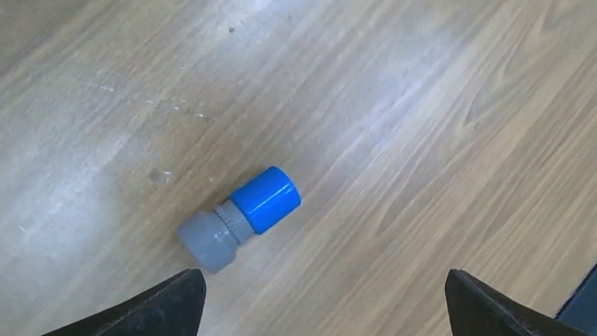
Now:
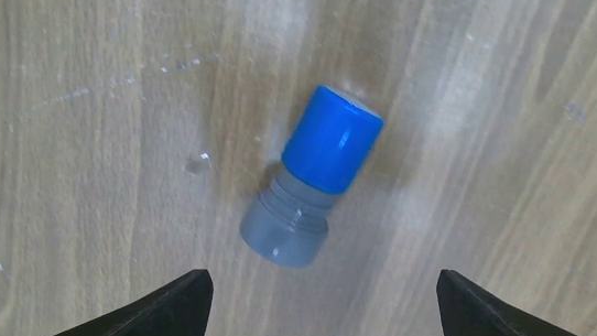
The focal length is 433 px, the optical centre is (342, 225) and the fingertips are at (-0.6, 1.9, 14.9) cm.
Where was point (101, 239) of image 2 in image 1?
[33, 194]
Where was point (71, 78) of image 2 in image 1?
[107, 77]
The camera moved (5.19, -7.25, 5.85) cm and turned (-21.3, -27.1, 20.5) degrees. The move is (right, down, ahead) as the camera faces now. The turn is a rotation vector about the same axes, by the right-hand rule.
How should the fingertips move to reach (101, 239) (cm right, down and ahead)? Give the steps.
Same point in image 1: (33, 194)
Lens distortion: small
With the camera's turn undone = (33, 194) rotated by (21.3, 27.1, -20.5) degrees = (248, 109)
Disparity in x = 248 - 101 = 147 px
Pixels from centre = 248 - 342 = -94 px
Depth = (focal length * move right - pixels from centre * move ahead) / disparity = (433 * 5.19 - (-94) * 5.85) / 147 = (2247.27 - (-549.9)) / 147 = 2797.17 / 147 = 19.0 cm
Right of the camera = (x - centre x) * depth / focal length = (101 - 342) * 19.0 / 433 = -10.6 cm
Down from the camera = (y - centre y) * depth / focal length = (239 - 225) * 19.0 / 433 = 0.6 cm
From the fingertips = (right, down, depth) - fingertips = (-10.6, 0.6, 19.0) - (-0.6, 1.9, 14.9) = (-10.0, -1.3, 4.1) cm
If I closed now, would that point be between the fingertips? no
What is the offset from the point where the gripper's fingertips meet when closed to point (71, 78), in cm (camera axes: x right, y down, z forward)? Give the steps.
Same point in image 1: (107, 77)
Lens distortion: small
With the camera's turn undone = (107, 77) rotated by (21.3, 27.1, -20.5) degrees = (247, -28)
Disparity in x = 247 - 71 = 176 px
Pixels from centre = 247 - 342 = -95 px
Depth = (focal length * move right - pixels from centre * move ahead) / disparity = (433 * 5.19 - (-95) * 5.85) / 176 = (2247.27 - (-555.75)) / 176 = 2803.02 / 176 = 15.9 cm
Right of the camera ~ -10.1 cm
Down from the camera ~ -5.5 cm
From the fingertips = (right, down, depth) - fingertips = (-10.1, -5.5, 15.9) - (-0.6, 1.9, 14.9) = (-9.5, -7.4, 1.0) cm
If I closed now, would that point be between the fingertips? no
